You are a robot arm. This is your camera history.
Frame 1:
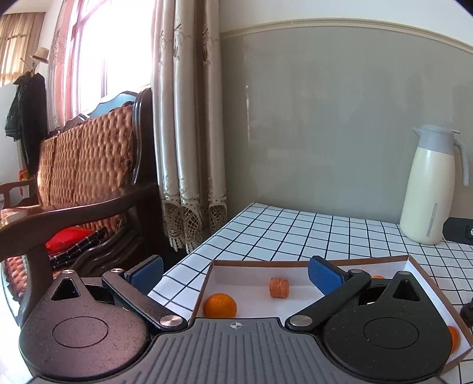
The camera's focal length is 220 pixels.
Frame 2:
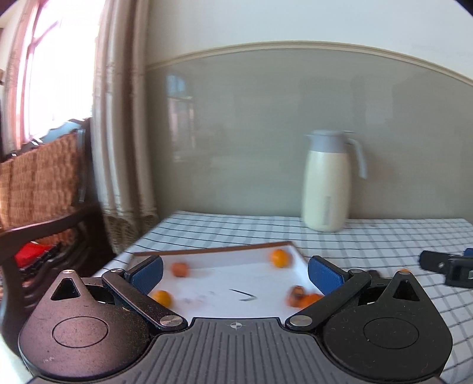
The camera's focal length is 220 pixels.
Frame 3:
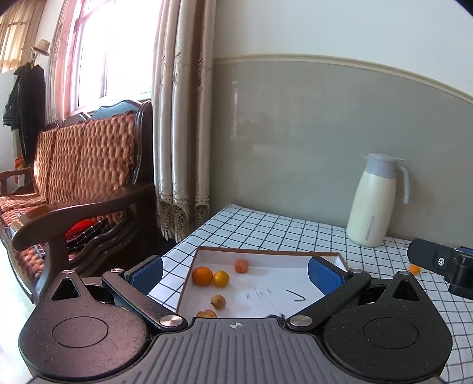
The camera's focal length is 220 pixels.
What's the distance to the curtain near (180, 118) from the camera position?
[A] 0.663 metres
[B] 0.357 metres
[A] 0.663 metres
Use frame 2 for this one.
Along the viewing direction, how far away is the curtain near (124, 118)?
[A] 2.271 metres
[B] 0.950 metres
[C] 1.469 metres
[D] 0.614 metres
[D] 0.614 metres
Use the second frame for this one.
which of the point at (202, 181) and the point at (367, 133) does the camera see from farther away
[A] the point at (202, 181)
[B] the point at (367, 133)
[A] the point at (202, 181)
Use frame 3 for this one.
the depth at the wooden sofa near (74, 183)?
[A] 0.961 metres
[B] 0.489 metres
[A] 0.961 metres
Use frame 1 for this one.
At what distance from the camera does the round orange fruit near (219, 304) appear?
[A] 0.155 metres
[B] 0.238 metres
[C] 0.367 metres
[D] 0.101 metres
[B] 0.238 metres
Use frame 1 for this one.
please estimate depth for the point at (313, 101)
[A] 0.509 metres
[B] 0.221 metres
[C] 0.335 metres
[A] 0.509 metres
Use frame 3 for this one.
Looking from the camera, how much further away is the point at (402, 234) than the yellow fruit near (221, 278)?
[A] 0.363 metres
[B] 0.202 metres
[B] 0.202 metres
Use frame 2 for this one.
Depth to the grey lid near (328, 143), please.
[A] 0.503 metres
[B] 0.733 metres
[A] 0.503 metres
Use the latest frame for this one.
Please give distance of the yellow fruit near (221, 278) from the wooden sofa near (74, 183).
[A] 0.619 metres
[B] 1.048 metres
[B] 1.048 metres
